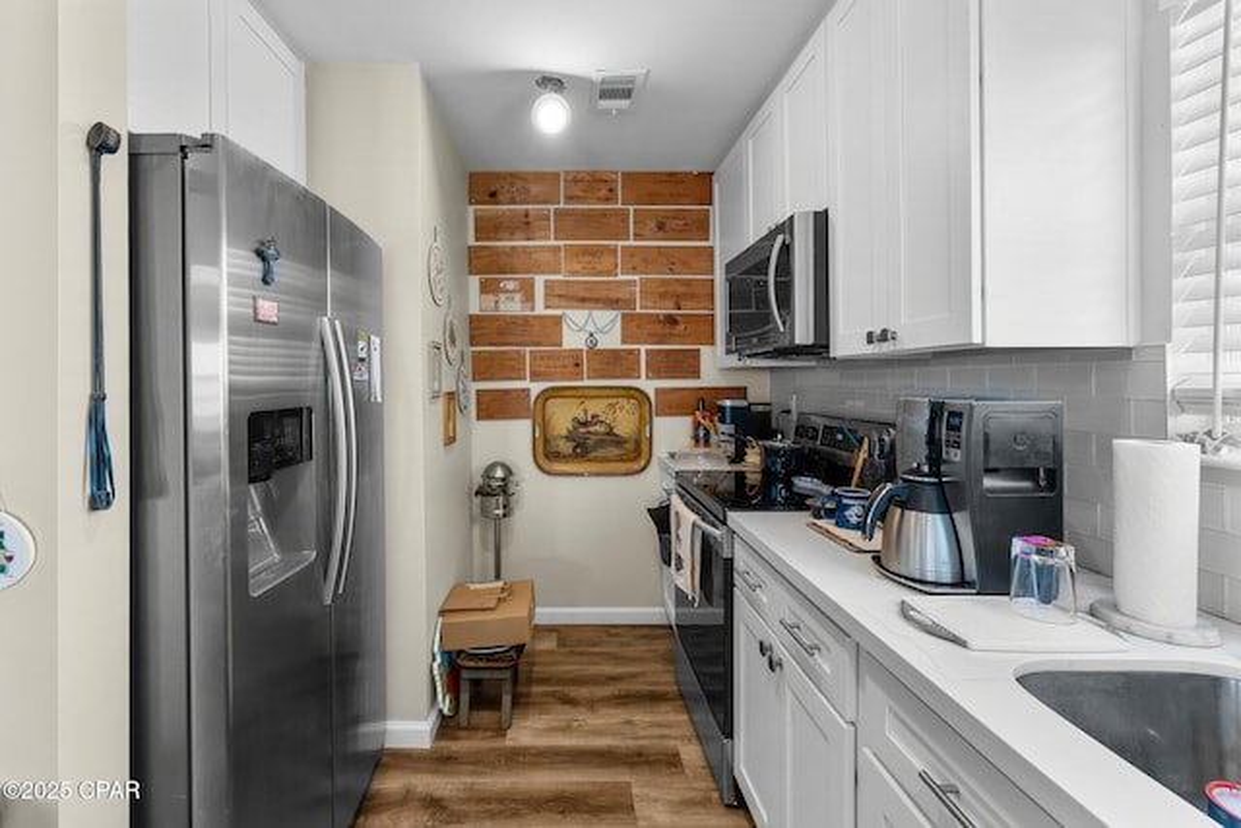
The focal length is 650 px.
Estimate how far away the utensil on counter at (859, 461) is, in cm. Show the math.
Endpoints: (867, 435), (855, 487)
Physical size ≈ 18.8 cm
Size in the image = √((867 - 855)² + (487 - 435)²) = 53 px
Distance from the camera = focal length × physical size / size in the image = 650 × 18.8 / 53 = 230.6 cm
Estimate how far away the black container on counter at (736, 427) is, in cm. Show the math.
Endpoints: (733, 399), (733, 463)
Physical size ≈ 33.4 cm
Size in the image = 463 - 399 = 64 px
Distance from the camera = focal length × physical size / size in the image = 650 × 33.4 / 64 = 339.2 cm
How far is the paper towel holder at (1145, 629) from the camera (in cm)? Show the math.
Endpoints: (1088, 609), (1222, 641)
Physical size ≈ 22.3 cm
Size in the image = √((1222 - 1088)² + (641 - 609)²) = 138 px
Distance from the camera = focal length × physical size / size in the image = 650 × 22.3 / 138 = 105.0 cm
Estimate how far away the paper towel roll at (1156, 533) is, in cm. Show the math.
Endpoints: (1156, 439), (1156, 624)
Physical size ≈ 30.3 cm
Size in the image = 624 - 439 = 185 px
Distance from the camera = focal length × physical size / size in the image = 650 × 30.3 / 185 = 106.5 cm
